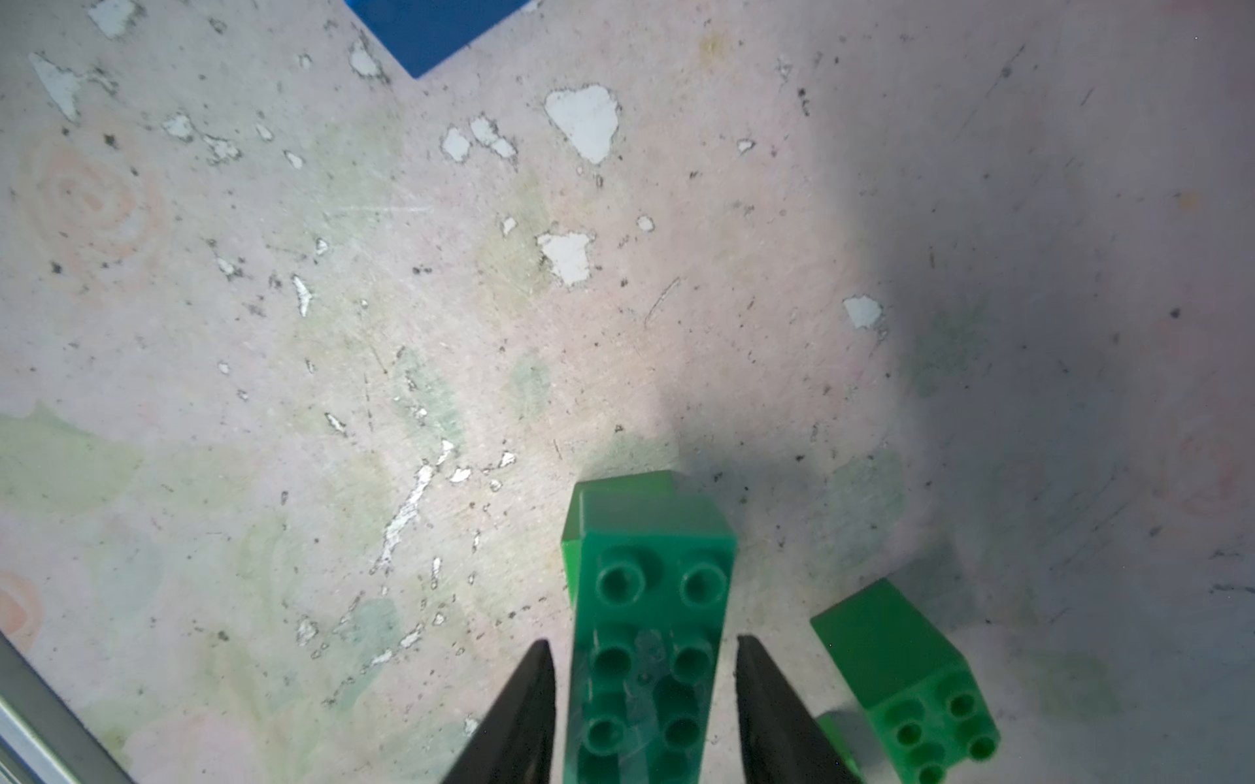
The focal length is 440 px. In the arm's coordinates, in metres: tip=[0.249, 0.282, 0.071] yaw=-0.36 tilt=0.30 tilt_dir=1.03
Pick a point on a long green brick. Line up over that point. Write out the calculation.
Long green brick: at (650, 565)
Where the gripper would land: (636, 656)
Error right in the picture: about 0.002 m
Error up in the picture: about 0.026 m
Picture right, in the arm's axes = (cos(yaw), sin(yaw)) = (cos(-0.36), sin(-0.36)) = (0.936, -0.352)
Picture up, in the arm's axes = (-sin(yaw), cos(yaw)) = (0.352, 0.936)
Move = error right * picture right + error up * picture up = 0.002 * (0.936, -0.352) + 0.026 * (0.352, 0.936) = (0.011, 0.024) m
Goal = tip + move = (0.249, 0.282) + (0.011, 0.024) = (0.260, 0.306) m
Distance to move = sqrt(0.011^2 + 0.024^2) = 0.026 m
Lined up to begin with (within 0.02 m)? 0.026 >= 0.02, so no
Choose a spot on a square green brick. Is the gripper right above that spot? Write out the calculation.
Square green brick: at (903, 673)
Where the gripper would land: (636, 656)
Error right in the picture: about 0.080 m
Error up in the picture: about -0.029 m
Picture right, in the arm's axes = (cos(yaw), sin(yaw)) = (cos(-0.36), sin(-0.36)) = (0.936, -0.352)
Picture up, in the arm's axes = (-sin(yaw), cos(yaw)) = (0.352, 0.936)
Move = error right * picture right + error up * picture up = 0.080 * (0.936, -0.352) + (-0.029) * (0.352, 0.936) = (0.065, -0.055) m
Goal = tip + move = (0.249, 0.282) + (0.065, -0.055) = (0.314, 0.227) m
Distance to move = sqrt(0.065^2 + (-0.055)^2) = 0.085 m
Lined up (within 0.02 m)? 0.085 >= 0.02, so no
